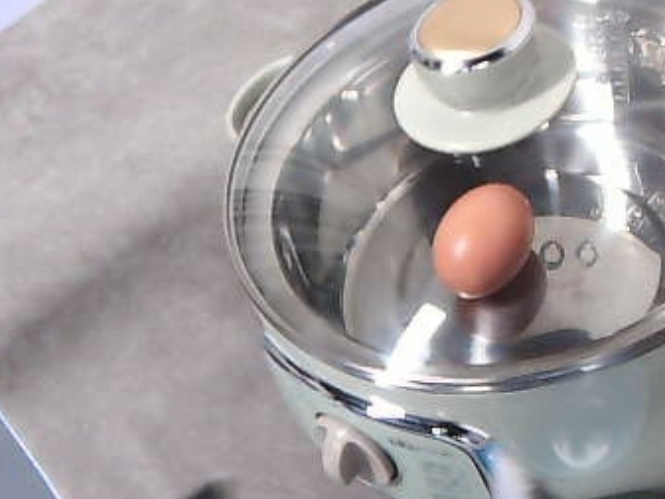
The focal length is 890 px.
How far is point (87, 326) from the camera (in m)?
0.575
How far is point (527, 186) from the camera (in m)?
0.465
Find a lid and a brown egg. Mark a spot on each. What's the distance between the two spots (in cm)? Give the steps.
Lid: at (620, 81), depth ≈ 41.0 cm
Brown egg: at (484, 235), depth ≈ 40.1 cm
Gap across the image ≈ 9.5 cm
Depth gap = 41.0 - 40.1 = 0.9 cm
Total distance = √(gap across the image² + depth gap²) = √(9.5² + 0.9²) = 9.5 cm
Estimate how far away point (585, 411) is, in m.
0.309
